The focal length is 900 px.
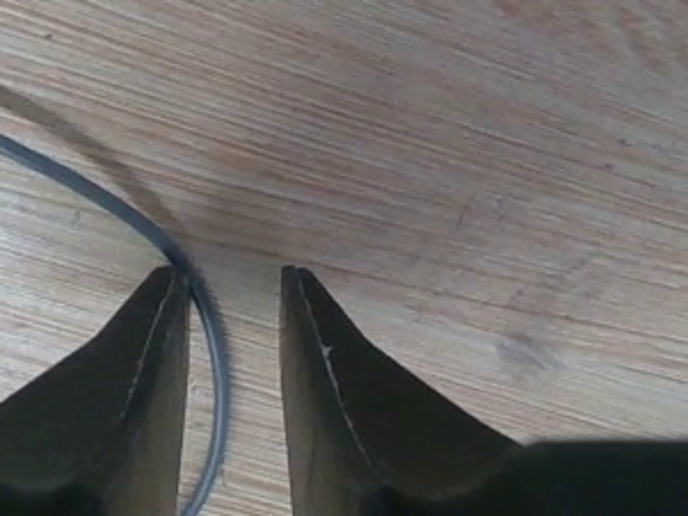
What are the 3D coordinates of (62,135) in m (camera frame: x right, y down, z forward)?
(-0.044, -0.019, 0.136)

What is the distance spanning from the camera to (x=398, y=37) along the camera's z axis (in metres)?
0.14

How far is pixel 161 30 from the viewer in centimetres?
13.1

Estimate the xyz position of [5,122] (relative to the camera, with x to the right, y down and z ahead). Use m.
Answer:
(-0.052, -0.021, 0.133)

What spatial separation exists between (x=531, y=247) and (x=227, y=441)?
0.07m

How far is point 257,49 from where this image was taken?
0.14 metres

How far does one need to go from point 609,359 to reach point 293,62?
0.284 feet

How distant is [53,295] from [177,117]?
3.8 centimetres

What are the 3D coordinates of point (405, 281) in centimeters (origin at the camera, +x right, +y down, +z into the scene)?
(1.1, 0.4, 16.1)

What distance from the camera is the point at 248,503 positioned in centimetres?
17.9

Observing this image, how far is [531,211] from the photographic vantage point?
0.523 ft

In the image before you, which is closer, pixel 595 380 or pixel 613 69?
pixel 613 69

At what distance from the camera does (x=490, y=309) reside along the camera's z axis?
16.8 centimetres

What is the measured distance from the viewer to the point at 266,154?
0.14 meters

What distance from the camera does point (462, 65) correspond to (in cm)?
14.4

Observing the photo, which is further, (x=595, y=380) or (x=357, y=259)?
(x=595, y=380)

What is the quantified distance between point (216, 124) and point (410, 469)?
0.266 feet

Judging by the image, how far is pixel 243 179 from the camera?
0.478 feet

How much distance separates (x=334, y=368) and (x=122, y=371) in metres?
0.02

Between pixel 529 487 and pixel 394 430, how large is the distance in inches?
1.91
